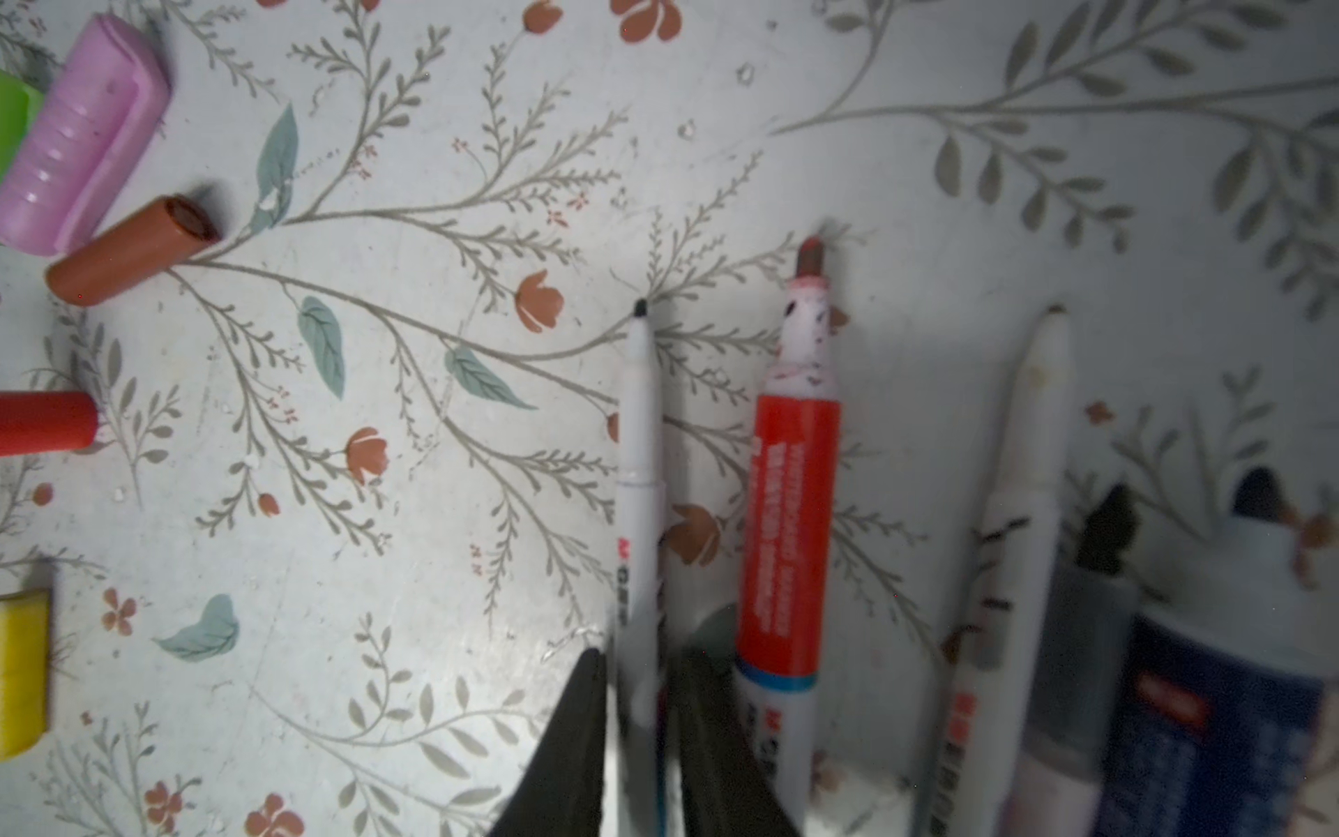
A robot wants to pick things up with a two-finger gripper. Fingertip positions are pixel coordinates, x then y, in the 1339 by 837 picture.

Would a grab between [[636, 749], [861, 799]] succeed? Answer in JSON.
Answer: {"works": false, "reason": "misses"}

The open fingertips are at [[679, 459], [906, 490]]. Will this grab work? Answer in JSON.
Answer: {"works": true}

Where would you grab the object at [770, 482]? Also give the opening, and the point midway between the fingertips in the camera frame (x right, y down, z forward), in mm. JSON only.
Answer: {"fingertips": [[687, 480], [891, 500]], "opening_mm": 37, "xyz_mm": [26, 14, 88]}

